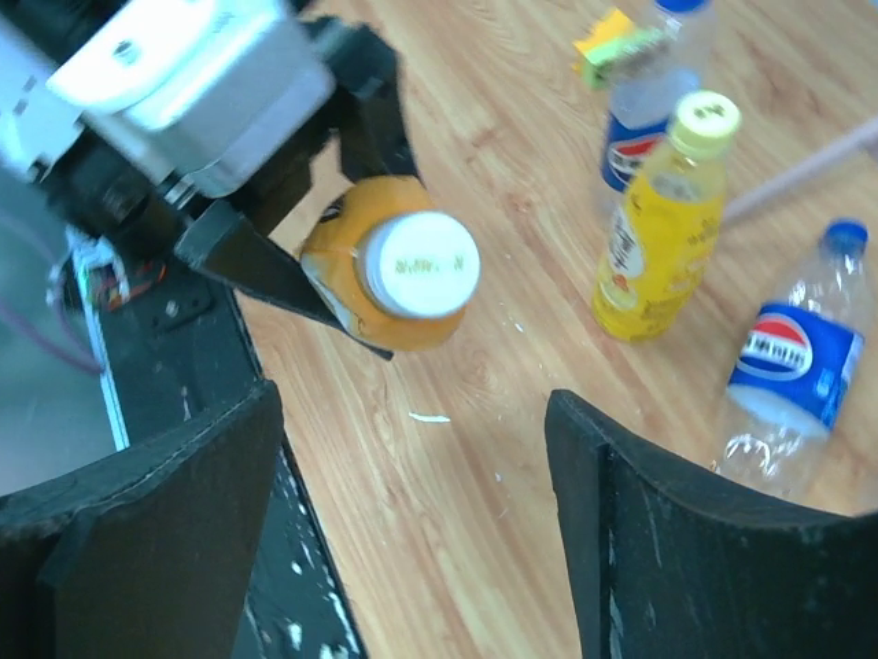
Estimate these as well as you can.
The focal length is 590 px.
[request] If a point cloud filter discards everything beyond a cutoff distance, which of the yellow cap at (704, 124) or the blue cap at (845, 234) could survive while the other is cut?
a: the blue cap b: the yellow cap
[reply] b
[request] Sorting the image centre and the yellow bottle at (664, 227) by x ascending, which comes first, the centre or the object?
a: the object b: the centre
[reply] b
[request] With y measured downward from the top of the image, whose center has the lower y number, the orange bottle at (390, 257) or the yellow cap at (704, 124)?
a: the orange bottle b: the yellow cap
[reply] b
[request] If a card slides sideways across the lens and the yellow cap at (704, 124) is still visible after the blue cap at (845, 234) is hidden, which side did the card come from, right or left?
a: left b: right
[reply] b
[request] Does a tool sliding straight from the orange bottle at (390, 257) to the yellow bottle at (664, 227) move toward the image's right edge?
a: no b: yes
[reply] b
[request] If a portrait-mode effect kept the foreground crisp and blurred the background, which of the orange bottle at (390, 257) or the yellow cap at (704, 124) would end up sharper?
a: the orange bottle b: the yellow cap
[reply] a
